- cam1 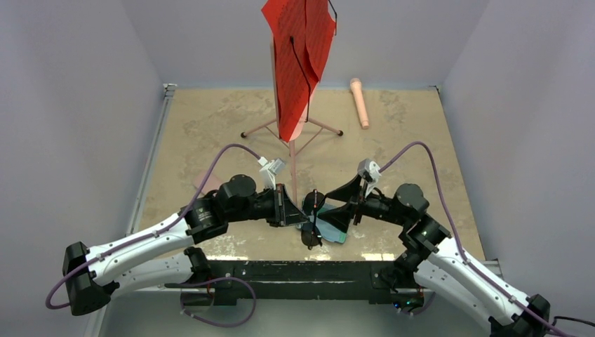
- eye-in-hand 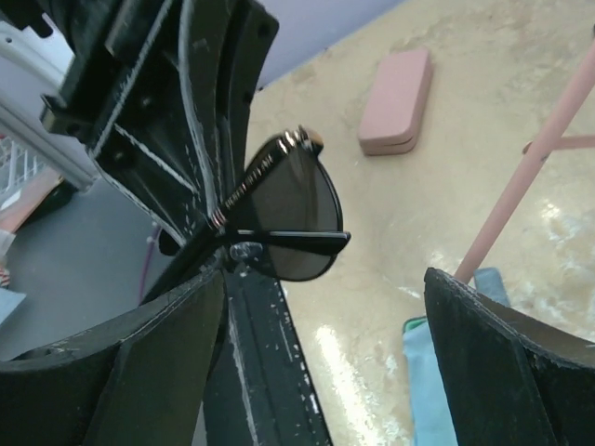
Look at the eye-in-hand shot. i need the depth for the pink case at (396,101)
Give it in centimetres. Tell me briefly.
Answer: I'd say 49.7 cm.
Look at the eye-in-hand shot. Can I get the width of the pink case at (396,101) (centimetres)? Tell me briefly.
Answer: Around 7.6 cm across.
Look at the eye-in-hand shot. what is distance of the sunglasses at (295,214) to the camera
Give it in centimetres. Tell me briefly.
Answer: Close to 12.9 cm.
